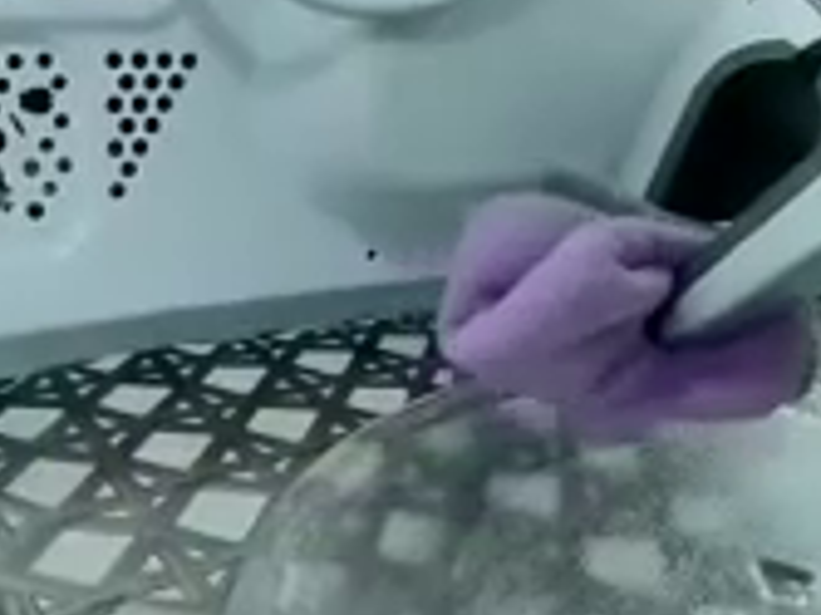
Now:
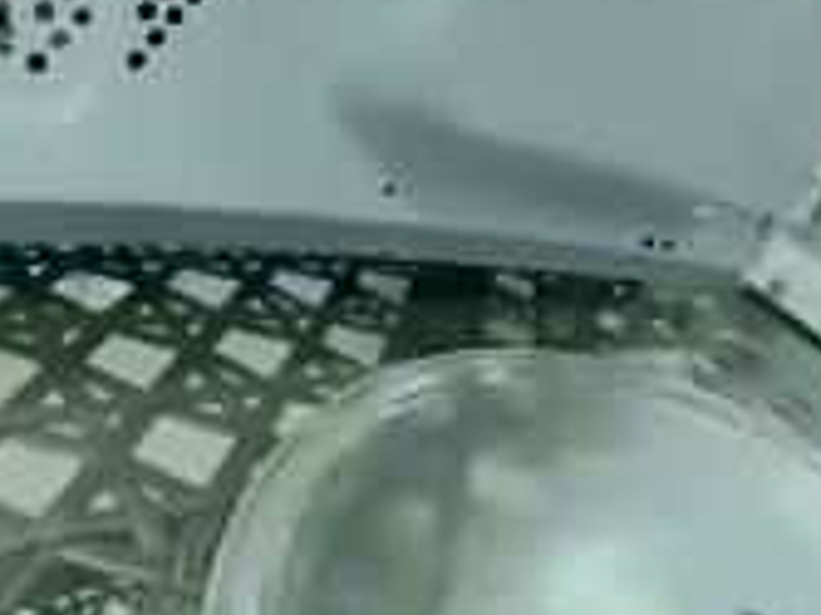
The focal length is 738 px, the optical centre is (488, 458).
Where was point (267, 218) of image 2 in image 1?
[272, 303]
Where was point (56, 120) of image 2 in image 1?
[62, 254]
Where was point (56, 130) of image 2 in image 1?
[64, 262]
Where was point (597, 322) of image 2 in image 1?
hidden
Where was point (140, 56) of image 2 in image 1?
[119, 187]
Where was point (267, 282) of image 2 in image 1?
[293, 363]
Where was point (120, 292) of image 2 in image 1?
[160, 396]
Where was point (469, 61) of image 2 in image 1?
[399, 122]
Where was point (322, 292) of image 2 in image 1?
[344, 362]
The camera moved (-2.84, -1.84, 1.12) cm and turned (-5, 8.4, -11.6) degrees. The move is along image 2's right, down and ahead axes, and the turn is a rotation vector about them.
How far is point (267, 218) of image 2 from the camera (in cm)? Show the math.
Match in image 1: (272, 303)
Lens distortion: too large to triangulate
Estimated depth: about 21.4 cm
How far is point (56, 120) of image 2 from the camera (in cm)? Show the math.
Match in image 1: (62, 254)
Lens distortion: too large to triangulate
Estimated depth: about 15.6 cm
